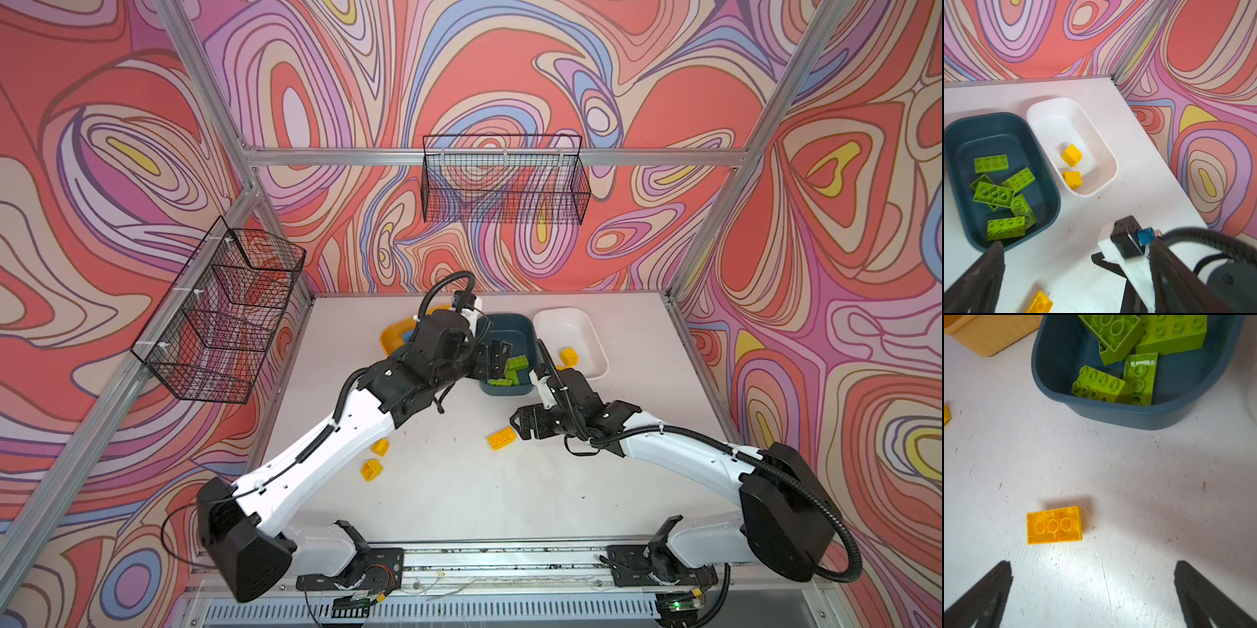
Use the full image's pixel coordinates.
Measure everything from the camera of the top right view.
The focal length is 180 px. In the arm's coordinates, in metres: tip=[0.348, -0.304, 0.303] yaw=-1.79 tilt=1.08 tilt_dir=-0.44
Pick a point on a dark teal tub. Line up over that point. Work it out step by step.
Dark teal tub: pixel (996, 129)
Where the gripper would land: (1011, 269)
Offset right in the picture ≈ -0.083 m
Offset up in the picture ≈ 0.257 m
Picture right, in the arm's axes = (cos(yaw), sin(yaw)) = (cos(-1.79), sin(-1.79)) = (-0.217, -0.976)
Picture up, in the arm's axes = (-sin(yaw), cos(yaw)) = (0.976, -0.217)
Move = offset right × picture right + offset up × picture up = -0.083 × (-0.217, -0.976) + 0.257 × (0.976, -0.217) = (0.269, 0.025) m
Target = tip + move = (0.348, -0.304) + (0.269, 0.025) = (0.617, -0.279) m
Distance to move = √(0.269² + 0.025²) = 0.270 m
Lined up before the move (within 0.02 m)? 0.270 ≥ 0.02, so no
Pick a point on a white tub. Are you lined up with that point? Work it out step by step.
White tub: pixel (1060, 118)
Where the gripper would land: (1011, 269)
Offset right in the picture ≈ 0.075 m
Offset up in the picture ≈ 0.353 m
Picture right, in the arm's axes = (cos(yaw), sin(yaw)) = (cos(-1.79), sin(-1.79)) = (-0.217, -0.976)
Picture up, in the arm's axes = (-sin(yaw), cos(yaw)) = (0.976, -0.217)
Move = offset right × picture right + offset up × picture up = 0.075 × (-0.217, -0.976) + 0.353 × (0.976, -0.217) = (0.328, -0.150) m
Target = tip + move = (0.348, -0.304) + (0.328, -0.150) = (0.676, -0.454) m
Distance to move = √(0.328² + (-0.150)²) = 0.361 m
Lined up (within 0.02 m)? 0.361 ≥ 0.02, so no
